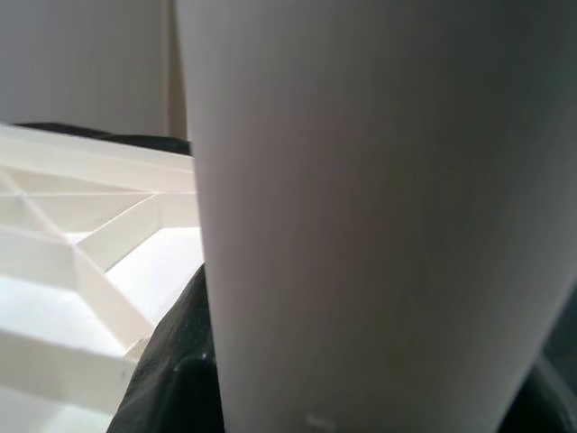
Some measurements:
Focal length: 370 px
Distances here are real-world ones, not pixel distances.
The segment joining the spot at pixel (x=478, y=119) and the spot at pixel (x=288, y=134) has a length of 2 centimetres.
The estimated depth of the spot at pixel (x=424, y=125) from the camera is 4 centimetres.
In this image, the depth of the spot at pixel (x=317, y=68) is roughly 4 centimetres.
